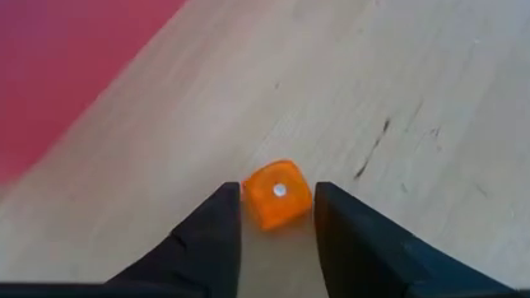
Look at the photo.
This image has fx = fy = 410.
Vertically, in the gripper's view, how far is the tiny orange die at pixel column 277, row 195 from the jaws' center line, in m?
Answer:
Moving 0.002 m up aligns it.
